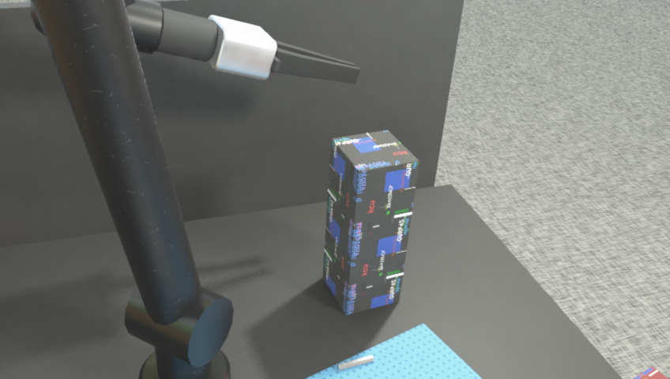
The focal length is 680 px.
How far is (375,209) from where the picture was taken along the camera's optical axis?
744mm

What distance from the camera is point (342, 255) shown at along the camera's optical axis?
31.23 inches

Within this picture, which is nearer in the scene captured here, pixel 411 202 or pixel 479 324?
pixel 411 202

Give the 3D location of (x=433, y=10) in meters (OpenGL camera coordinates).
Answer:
(0.144, 0.262, -0.990)

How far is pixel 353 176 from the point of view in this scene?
2.370 feet

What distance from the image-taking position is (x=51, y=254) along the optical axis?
2.890ft

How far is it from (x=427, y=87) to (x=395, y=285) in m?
0.37

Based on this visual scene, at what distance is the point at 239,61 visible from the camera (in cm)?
72.7

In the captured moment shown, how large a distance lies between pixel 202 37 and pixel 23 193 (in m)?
0.40

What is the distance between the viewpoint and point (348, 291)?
0.80m

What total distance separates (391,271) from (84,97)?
0.46m

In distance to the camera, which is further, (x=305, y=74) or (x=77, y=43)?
(x=305, y=74)

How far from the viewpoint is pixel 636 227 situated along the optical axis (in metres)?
2.13

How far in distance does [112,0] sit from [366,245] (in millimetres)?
432

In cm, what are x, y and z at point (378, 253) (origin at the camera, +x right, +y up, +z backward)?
(5.1, -7.5, -78.3)

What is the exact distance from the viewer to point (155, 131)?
49.2cm

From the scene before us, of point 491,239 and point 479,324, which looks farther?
point 491,239
